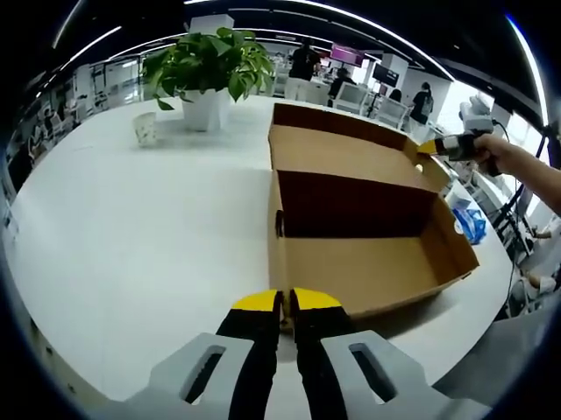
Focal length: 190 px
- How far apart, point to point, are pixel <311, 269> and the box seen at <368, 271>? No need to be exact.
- It's about 8 cm.
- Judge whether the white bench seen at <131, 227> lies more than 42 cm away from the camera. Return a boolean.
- False
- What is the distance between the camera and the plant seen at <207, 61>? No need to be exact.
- It's 28 cm away.
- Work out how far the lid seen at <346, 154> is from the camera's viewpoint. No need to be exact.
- Depth: 27 cm.
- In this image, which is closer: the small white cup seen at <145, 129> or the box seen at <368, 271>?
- It looks like the box is nearer.
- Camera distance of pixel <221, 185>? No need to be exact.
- Looks like 31 cm.
